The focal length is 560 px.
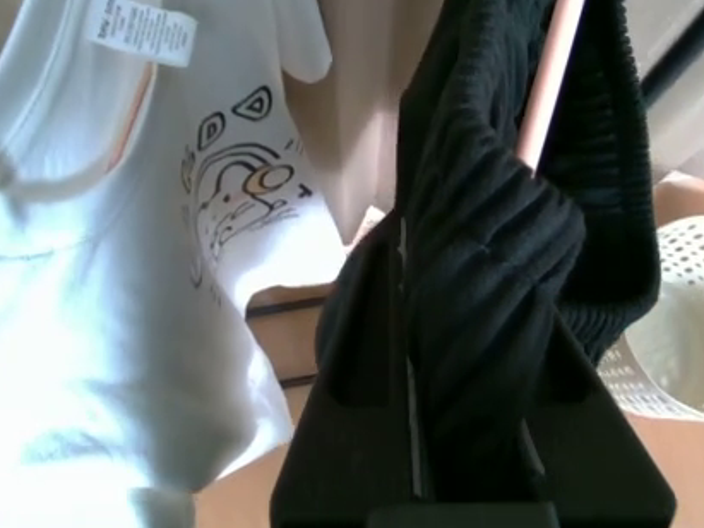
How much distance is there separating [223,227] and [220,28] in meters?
0.27

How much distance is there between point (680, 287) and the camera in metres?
1.19

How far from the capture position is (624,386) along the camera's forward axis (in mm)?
1012

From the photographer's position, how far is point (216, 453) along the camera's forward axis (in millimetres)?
414

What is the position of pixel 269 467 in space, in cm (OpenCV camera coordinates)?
(-16.7, 41.9, 116.5)

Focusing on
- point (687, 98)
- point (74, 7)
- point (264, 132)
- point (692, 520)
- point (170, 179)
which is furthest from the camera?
point (692, 520)

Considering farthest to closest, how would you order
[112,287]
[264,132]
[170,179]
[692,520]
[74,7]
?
[692,520] → [264,132] → [170,179] → [112,287] → [74,7]

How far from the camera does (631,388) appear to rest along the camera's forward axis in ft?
3.28

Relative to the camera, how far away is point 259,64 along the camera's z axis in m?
0.40

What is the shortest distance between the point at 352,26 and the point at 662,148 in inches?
26.27

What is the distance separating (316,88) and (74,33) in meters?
0.45

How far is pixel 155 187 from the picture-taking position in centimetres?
31.3

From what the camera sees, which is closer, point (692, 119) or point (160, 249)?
point (160, 249)

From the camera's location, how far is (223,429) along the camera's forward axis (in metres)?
0.43

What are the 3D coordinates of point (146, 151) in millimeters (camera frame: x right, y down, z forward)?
(-105, -58, 296)

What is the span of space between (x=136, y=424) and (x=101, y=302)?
0.07m

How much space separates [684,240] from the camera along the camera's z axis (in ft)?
3.58

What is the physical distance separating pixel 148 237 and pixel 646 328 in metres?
1.21

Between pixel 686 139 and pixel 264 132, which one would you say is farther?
pixel 686 139

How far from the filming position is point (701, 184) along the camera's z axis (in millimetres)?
1309

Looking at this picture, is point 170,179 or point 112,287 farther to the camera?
point 170,179

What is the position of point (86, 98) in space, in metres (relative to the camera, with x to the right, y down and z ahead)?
(-0.115, -0.072, 0.250)

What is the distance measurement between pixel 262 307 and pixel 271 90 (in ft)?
2.84
